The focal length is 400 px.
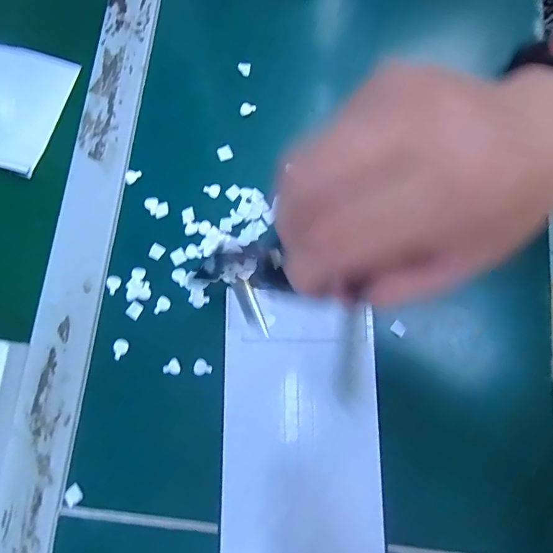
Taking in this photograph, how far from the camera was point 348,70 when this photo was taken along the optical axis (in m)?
0.344

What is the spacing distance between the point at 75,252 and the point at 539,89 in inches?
10.79

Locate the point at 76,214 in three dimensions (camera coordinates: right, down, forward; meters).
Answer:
(-0.140, -0.043, 0.282)

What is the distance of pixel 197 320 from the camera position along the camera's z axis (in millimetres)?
269

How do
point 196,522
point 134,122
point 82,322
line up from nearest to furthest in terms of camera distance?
point 196,522 < point 82,322 < point 134,122

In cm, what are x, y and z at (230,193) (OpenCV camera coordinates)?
(-3.3, -5.9, 28.5)

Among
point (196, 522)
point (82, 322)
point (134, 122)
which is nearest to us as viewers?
point (196, 522)

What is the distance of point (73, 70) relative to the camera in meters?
0.312

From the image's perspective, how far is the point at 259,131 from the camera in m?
0.298

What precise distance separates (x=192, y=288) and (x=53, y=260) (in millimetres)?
97

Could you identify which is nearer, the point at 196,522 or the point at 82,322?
the point at 196,522

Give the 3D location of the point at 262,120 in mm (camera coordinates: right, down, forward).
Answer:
(-10, -116, 300)

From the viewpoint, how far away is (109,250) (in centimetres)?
27.7

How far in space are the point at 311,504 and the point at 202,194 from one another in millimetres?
214

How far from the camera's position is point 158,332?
10.44 inches

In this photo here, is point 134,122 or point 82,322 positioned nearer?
point 82,322

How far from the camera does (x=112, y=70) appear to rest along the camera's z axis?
1.012 feet

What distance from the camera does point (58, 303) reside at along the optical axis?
0.882 ft

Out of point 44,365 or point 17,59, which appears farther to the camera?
point 17,59

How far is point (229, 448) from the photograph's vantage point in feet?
0.829

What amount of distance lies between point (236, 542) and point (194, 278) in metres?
0.163

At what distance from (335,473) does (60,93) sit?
335mm

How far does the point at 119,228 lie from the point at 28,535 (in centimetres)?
19.6
